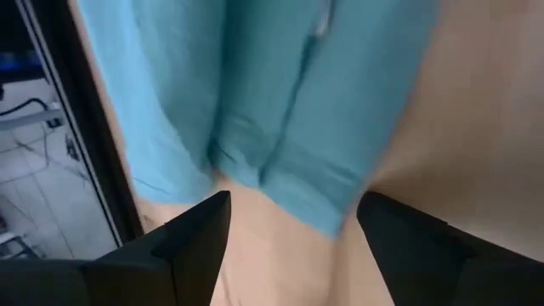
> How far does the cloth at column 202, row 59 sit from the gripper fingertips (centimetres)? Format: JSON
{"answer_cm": 6.9}
